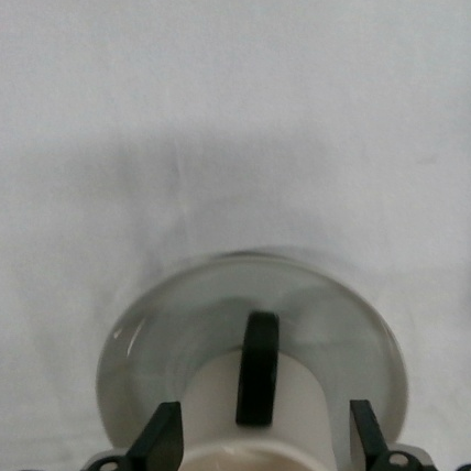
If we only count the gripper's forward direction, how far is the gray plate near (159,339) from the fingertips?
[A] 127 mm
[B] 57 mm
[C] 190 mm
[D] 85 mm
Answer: D
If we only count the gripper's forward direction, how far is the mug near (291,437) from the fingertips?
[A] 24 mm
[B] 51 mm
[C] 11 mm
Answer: A
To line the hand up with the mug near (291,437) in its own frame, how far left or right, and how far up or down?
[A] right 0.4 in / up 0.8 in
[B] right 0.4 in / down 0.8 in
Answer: B
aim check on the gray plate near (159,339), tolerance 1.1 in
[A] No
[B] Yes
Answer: A
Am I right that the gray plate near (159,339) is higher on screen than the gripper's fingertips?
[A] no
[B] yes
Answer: B
